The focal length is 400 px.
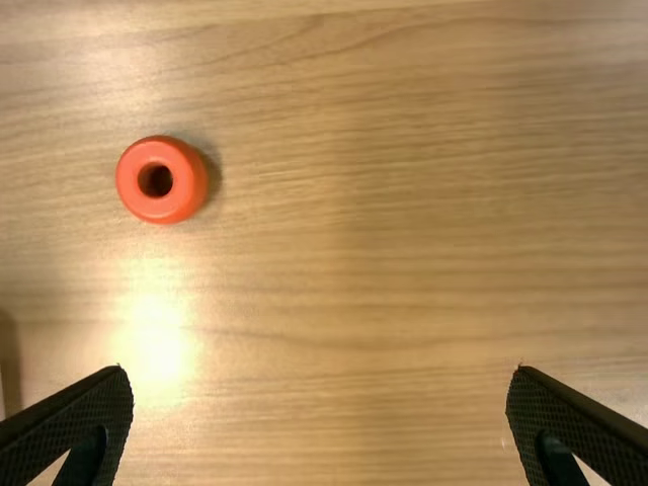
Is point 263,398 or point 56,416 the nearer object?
point 56,416

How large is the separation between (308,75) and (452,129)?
79 millimetres

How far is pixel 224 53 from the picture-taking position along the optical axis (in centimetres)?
19.8

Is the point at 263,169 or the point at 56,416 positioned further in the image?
the point at 263,169

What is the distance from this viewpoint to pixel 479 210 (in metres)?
0.206

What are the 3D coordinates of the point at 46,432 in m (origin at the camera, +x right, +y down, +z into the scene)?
(-0.047, 0.033, 0.068)

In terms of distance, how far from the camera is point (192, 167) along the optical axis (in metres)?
0.187

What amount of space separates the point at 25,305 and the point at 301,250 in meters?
0.156

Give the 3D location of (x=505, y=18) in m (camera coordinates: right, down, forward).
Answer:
(0.094, -0.113, 0.195)

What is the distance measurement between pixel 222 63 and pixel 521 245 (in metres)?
0.183

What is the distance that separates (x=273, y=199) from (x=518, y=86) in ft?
0.454

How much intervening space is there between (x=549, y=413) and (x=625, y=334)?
0.609ft

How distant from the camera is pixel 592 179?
0.204 metres

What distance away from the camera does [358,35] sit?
196 millimetres

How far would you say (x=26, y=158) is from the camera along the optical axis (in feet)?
0.674

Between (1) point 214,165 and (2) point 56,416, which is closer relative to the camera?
(2) point 56,416

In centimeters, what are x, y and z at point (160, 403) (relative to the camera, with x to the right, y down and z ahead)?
(-8.9, 9.0, 22.2)

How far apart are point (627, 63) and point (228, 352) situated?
257 millimetres

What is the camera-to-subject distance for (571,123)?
0.658 feet

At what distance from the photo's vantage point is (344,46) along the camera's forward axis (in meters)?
0.197

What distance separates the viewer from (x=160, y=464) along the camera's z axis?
0.226 m
